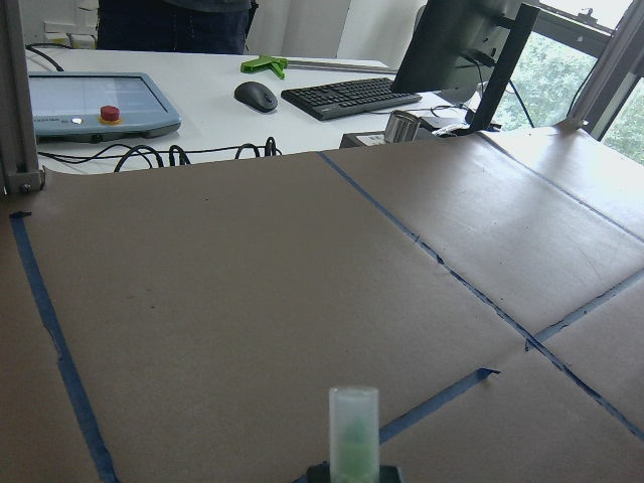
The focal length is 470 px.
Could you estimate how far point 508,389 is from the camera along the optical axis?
42.2 cm

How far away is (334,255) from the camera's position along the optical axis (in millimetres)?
517

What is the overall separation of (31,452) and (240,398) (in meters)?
0.13

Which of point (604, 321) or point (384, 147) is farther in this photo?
point (384, 147)

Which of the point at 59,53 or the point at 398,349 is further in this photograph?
the point at 59,53

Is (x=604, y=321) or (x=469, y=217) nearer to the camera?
(x=604, y=321)

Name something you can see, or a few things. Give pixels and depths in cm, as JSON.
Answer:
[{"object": "keyboard", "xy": [347, 97], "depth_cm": 118.6}]

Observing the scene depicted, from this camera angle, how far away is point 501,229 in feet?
2.16

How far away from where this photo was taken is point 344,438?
19.5 centimetres

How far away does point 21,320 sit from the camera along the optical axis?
0.35m

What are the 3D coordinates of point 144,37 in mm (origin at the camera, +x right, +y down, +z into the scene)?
(-500, -579, 1310)

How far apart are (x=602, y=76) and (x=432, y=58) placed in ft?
1.45

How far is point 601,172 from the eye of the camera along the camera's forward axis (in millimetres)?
963

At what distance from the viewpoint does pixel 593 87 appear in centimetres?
108.0

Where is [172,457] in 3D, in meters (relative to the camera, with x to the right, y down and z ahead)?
(-0.097, 0.138, 0.303)

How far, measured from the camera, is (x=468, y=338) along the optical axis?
0.46 meters

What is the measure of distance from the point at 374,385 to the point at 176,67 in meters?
0.98

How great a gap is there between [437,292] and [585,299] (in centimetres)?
20.6
